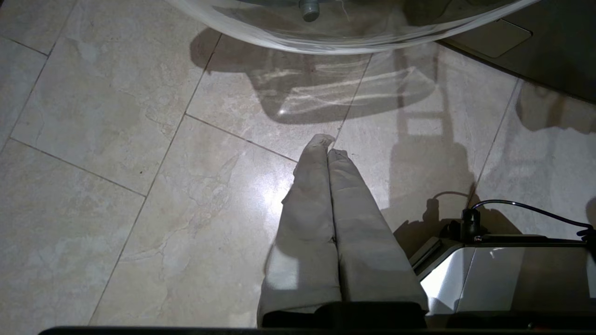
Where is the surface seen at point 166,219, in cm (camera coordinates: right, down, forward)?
(-30.1, 11.2, 70.3)

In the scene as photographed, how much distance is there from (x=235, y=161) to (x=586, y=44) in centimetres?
71.7

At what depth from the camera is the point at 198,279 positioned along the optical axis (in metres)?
0.69

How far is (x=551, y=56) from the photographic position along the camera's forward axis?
0.60 meters

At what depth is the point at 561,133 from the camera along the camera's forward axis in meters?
0.71

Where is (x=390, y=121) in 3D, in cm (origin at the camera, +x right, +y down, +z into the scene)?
(22.1, -11.9, 70.9)

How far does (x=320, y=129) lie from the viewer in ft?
2.33

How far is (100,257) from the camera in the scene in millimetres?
699

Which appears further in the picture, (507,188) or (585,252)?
(507,188)

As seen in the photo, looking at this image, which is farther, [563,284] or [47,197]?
[47,197]

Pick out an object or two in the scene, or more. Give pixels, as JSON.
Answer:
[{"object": "black cable", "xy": [526, 206]}]

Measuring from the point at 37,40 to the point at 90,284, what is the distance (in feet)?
1.96

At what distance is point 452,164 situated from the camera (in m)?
0.70

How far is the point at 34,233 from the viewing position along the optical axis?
703 millimetres

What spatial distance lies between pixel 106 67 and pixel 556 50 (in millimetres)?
971

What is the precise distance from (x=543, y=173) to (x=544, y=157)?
0.04 m

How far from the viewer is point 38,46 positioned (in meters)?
0.73

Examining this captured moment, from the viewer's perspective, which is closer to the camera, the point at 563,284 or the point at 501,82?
the point at 563,284
